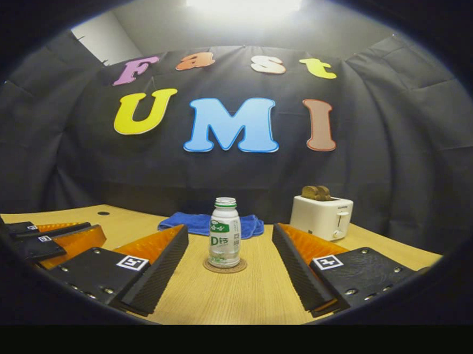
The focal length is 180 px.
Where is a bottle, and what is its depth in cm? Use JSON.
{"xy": [226, 224], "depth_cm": 30.5}
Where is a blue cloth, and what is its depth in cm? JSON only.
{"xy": [197, 221], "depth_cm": 58.8}
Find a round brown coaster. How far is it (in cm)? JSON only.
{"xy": [242, 264], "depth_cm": 32.3}
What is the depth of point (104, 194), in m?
0.744
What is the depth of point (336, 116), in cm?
58.2
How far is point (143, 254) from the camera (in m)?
0.091
